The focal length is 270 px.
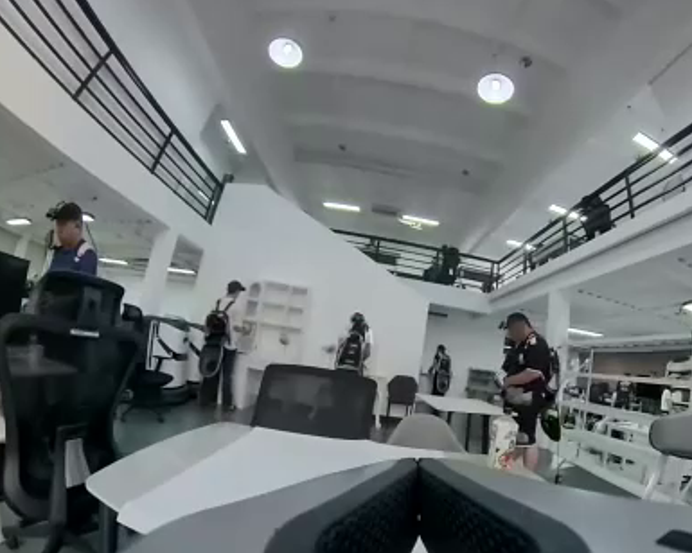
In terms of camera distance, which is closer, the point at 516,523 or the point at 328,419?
the point at 516,523

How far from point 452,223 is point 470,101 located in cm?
290.5

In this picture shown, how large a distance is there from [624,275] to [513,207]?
10.592ft

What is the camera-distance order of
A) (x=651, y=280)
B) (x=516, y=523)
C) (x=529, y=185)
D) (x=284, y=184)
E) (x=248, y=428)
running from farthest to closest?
(x=284, y=184) > (x=529, y=185) > (x=651, y=280) > (x=248, y=428) > (x=516, y=523)

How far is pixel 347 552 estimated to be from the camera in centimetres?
5.2

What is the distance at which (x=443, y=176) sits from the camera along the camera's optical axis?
5.977 m

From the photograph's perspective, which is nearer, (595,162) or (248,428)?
(248,428)

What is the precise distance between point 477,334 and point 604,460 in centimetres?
349.7

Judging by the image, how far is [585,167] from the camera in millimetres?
3524

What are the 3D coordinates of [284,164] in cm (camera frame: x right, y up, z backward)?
(-142.6, 254.2, -627.8)

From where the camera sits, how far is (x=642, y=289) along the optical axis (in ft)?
6.805

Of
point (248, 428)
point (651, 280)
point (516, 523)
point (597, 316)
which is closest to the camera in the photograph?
point (516, 523)

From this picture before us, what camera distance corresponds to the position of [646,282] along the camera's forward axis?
1.896m

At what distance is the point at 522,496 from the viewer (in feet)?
0.164

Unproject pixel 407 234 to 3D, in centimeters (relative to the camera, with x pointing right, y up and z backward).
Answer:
(140.6, 102.4, -636.8)

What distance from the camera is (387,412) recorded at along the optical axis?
350.6 centimetres

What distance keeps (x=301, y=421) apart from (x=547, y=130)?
18.060 feet

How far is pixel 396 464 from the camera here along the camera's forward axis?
8.4cm

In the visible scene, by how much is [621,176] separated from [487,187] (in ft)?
12.088

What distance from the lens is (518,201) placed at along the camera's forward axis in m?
4.702

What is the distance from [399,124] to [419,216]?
218.2cm

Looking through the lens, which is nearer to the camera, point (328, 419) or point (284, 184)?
point (328, 419)

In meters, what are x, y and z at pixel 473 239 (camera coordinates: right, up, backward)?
(2.980, 0.969, -6.047)
